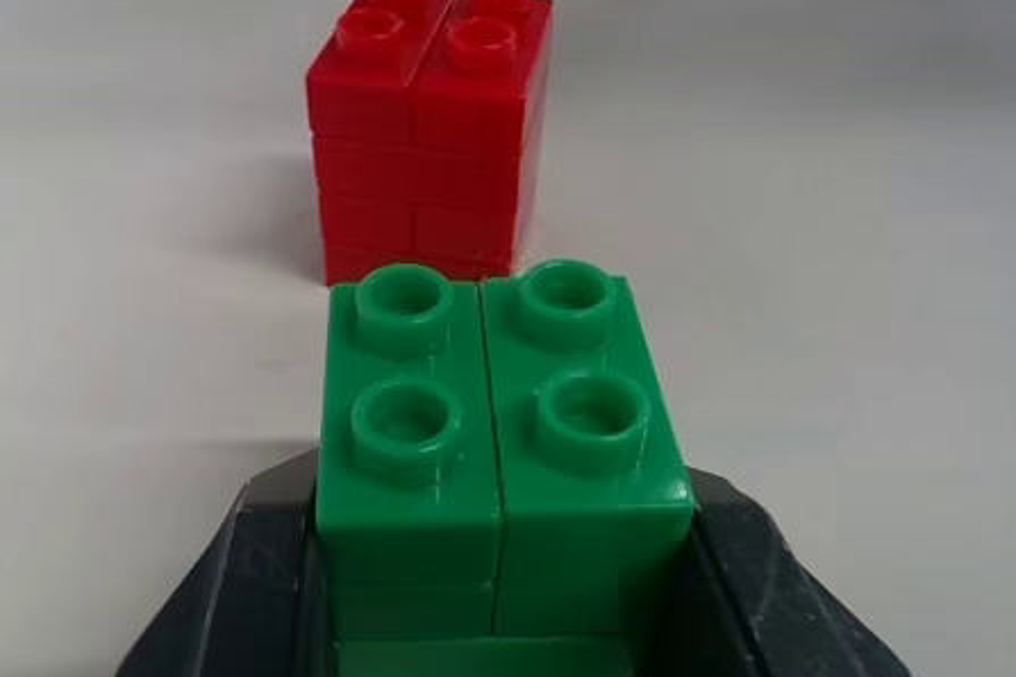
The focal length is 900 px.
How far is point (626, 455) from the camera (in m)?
0.073
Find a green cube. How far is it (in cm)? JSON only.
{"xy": [594, 478], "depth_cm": 7.4}
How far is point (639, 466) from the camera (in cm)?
7.5
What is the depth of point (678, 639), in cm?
7.8
